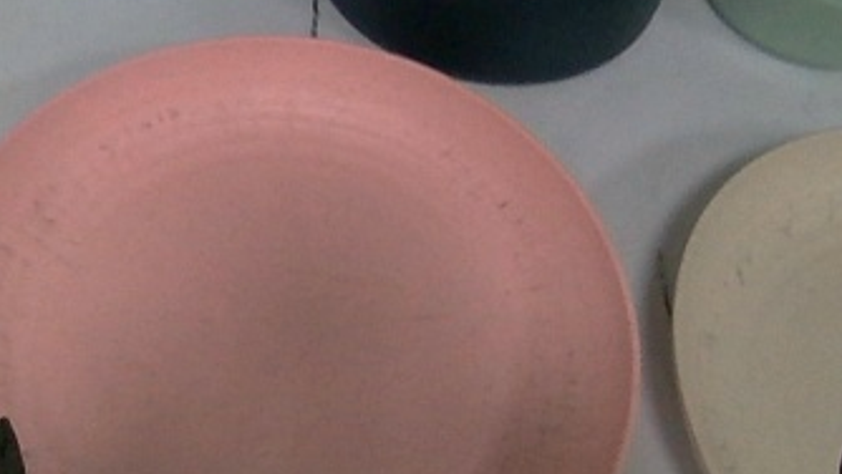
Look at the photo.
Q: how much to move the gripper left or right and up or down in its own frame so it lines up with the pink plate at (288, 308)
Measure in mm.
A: 19 mm left, 128 mm down.
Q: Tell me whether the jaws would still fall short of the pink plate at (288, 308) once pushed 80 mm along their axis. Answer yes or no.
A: Yes.
